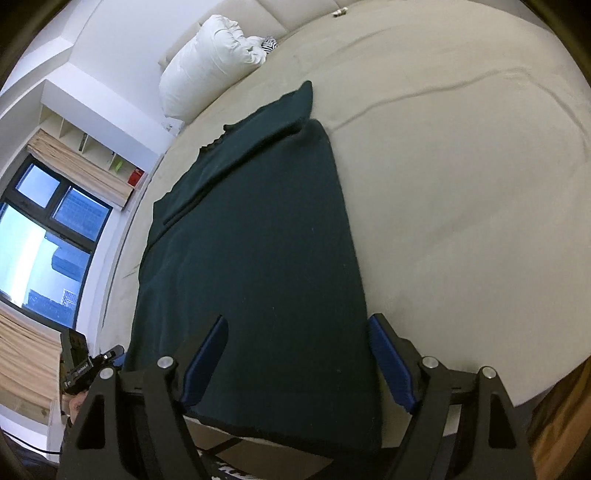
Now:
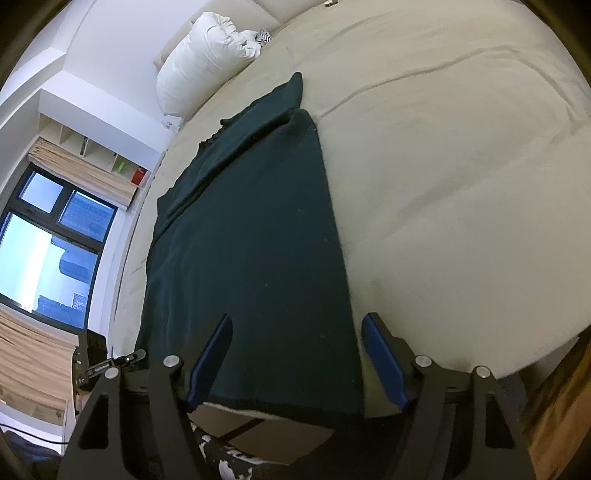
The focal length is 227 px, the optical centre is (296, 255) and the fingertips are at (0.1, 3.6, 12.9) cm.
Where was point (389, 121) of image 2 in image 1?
[407, 139]
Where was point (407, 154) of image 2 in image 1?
[427, 176]
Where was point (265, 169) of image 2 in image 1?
[271, 180]
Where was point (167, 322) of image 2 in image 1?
[160, 334]
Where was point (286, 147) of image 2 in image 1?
[295, 158]
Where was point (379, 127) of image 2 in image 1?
[397, 145]
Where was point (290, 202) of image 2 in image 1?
[301, 219]
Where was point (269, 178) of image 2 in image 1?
[276, 190]
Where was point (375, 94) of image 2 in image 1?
[392, 109]
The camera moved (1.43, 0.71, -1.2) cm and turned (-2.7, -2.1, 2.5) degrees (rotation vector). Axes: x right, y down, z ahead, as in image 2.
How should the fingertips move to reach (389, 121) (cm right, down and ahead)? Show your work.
Match in image 1: (407, 139)
Lens distortion: too large to triangulate
Depth by eye ≈ 16.1 cm
Right of the camera ≈ 8.1 cm
Down from the camera ≈ -11.6 cm
From the fingertips = (right, down, depth) - fingertips = (8.1, -11.6, 16.1) - (0.1, 3.6, 12.9) = (8.0, -15.2, 3.2) cm
If I closed now, would that point be between the fingertips? no
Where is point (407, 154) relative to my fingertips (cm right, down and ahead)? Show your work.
Match in image 1: (427, 176)
Lens distortion: too large to triangulate
Depth by eye ≈ 13.8 cm
Right of the camera ≈ 8.0 cm
Down from the camera ≈ -7.2 cm
From the fingertips = (right, down, depth) - fingertips = (8.0, -7.2, 13.8) - (0.1, 3.6, 12.9) = (7.9, -10.8, 0.9) cm
If I closed now, would that point be between the fingertips? no
